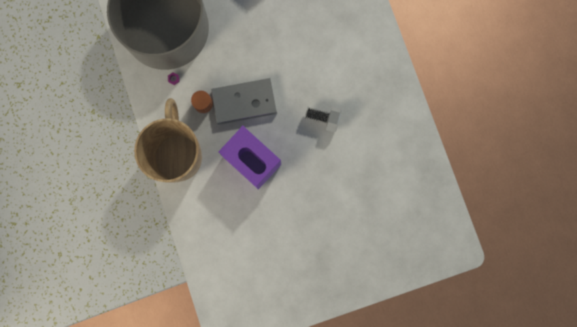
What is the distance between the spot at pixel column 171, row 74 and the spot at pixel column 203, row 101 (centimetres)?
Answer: 7.2
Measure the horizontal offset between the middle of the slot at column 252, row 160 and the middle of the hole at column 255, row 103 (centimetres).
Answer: 9.0
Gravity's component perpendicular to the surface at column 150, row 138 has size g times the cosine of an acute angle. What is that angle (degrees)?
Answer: 85
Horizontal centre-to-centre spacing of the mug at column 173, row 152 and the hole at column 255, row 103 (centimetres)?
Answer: 13.9
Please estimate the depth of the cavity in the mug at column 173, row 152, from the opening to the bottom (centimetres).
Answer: 8.3
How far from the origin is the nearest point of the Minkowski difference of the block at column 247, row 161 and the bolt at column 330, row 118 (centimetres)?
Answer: 7.1
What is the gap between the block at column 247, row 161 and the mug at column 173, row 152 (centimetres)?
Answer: 2.4
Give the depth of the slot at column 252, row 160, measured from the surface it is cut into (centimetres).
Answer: 3.9
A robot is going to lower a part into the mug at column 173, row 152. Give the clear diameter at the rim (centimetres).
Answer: 8.0
